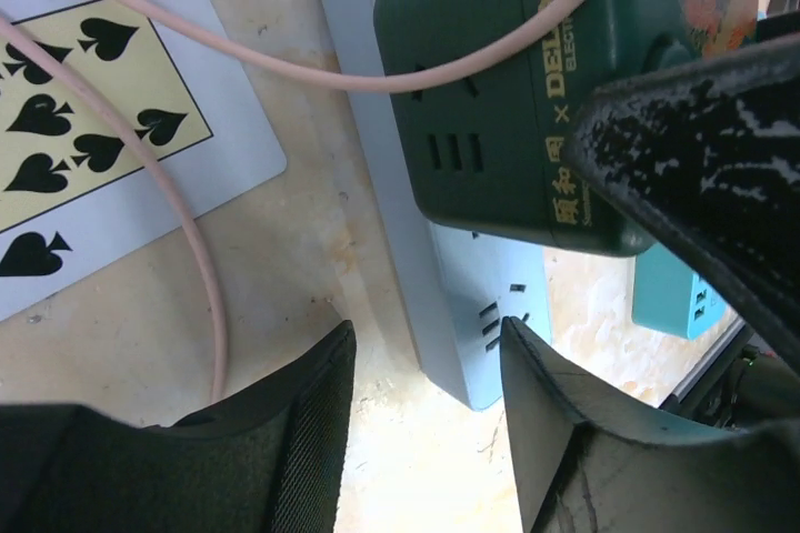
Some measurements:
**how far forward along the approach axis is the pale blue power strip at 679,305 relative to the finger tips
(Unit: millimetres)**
63 millimetres

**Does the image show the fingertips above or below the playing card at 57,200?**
Below

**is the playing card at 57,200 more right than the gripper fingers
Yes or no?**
No

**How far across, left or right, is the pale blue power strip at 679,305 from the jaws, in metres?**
Right by 0.130 metres

